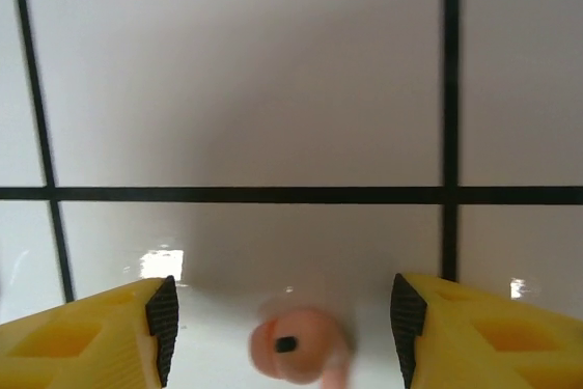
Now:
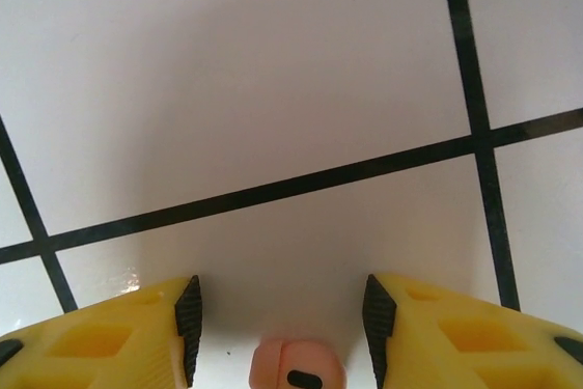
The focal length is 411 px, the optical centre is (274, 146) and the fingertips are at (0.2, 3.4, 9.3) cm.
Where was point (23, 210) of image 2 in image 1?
[41, 160]
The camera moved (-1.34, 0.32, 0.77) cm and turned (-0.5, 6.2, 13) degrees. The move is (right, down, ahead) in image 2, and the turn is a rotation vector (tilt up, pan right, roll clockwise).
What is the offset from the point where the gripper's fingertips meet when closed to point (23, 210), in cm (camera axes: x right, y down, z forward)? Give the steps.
In image 1: (41, 160)
Lens distortion: small
Corrected for the turn = (41, 160) rotated by (0.5, -6.2, -13) degrees = (-12, 218)
Parallax in x = -12 - 23 = -35 px
Pixels from centre = -12 - 274 = -286 px
Depth = (focal length * move right - pixels from centre * move ahead) / parallax = (411 * (-1.34) - (-286) * 0.77) / (-35) = (-550.74 - (-220.22)) / (-35) = -330.52 / (-35) = 9.4 cm
Right of the camera = (x - centre x) * depth / focal length = (23 - 274) * 9.4 / 411 = -5.7 cm
Down from the camera = (y - centre y) * depth / focal length = (210 - 146) * 9.4 / 411 = 1.5 cm
From the fingertips = (right, down, depth) - fingertips = (-5.7, 1.5, 9.4) - (0.2, 3.4, 9.3) = (-5.9, -1.9, 0.1) cm
Between the fingers? no
